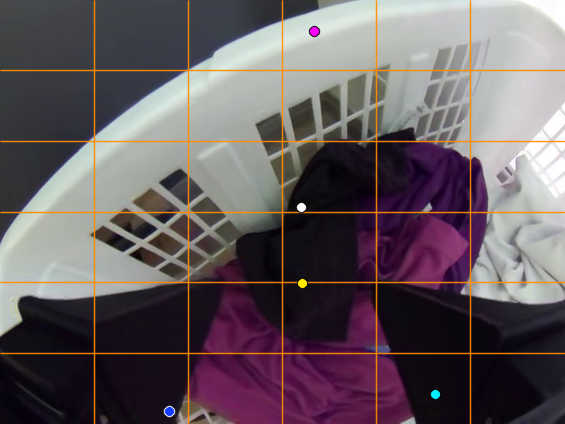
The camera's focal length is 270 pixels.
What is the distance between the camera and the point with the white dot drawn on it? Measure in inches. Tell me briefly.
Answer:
7.4 inches.
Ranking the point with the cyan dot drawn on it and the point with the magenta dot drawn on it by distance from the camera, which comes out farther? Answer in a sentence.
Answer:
The farther one is the point with the magenta dot drawn on it.
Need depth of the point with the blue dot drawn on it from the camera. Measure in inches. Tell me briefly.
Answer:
About 2.5 inches.
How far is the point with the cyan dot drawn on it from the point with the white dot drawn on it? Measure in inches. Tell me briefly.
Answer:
5.8 inches
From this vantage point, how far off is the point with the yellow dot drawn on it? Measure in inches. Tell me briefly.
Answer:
6.6 inches, roughly.
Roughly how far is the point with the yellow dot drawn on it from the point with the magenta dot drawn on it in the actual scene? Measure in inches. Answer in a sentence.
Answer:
I get 5.7 inches.
